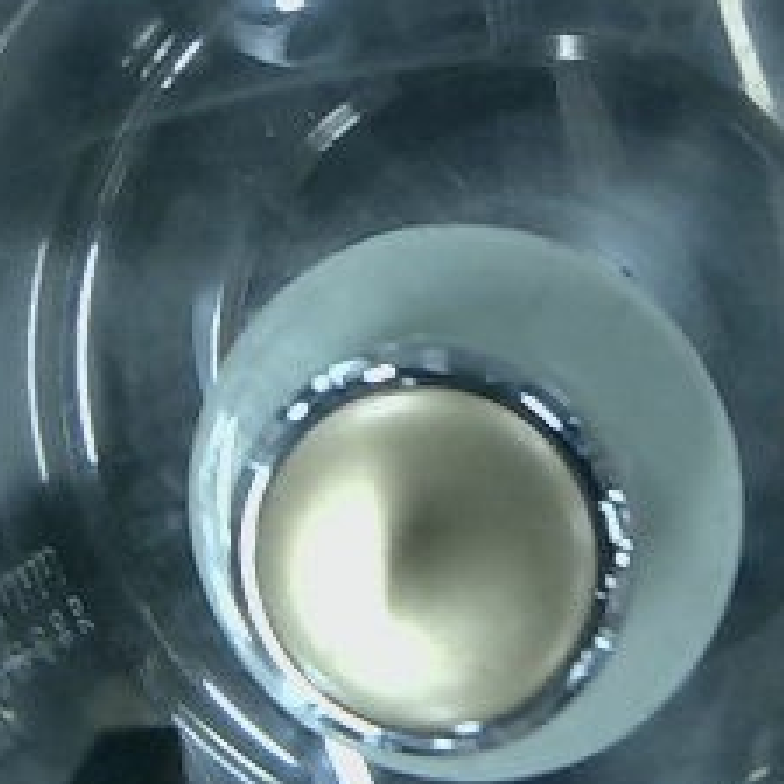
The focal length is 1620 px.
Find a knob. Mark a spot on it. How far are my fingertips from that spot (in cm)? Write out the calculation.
Where the fingertips would meet: pixel (673, 762), depth ≈ 16.0 cm
Knob: pixel (432, 561), depth ≈ 17.5 cm
Forward = object depth - fingertip depth = 17.5 - 16.0 = 1.5 cm
Right of the fingertips ≈ -2.5 cm
Down from the fingertips ≈ -1.6 cm
Straight-line distance = √(forward² + right² + down²) = √(1.5² + (-2.5)² + (-1.6)²) = 3.3 cm
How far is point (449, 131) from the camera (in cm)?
31.8
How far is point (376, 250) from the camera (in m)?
0.202
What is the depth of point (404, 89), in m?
0.313
